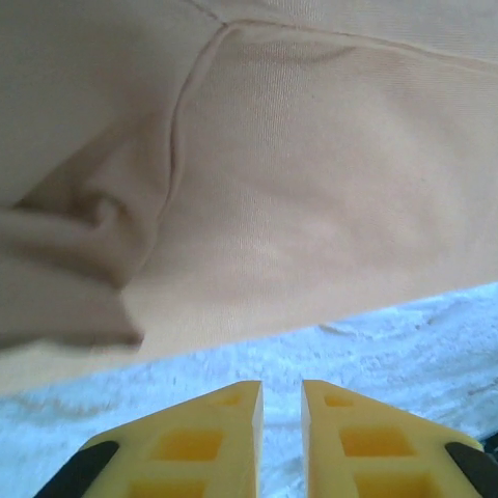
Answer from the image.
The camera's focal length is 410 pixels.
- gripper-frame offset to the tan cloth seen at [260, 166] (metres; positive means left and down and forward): (+0.01, -0.05, +0.04)
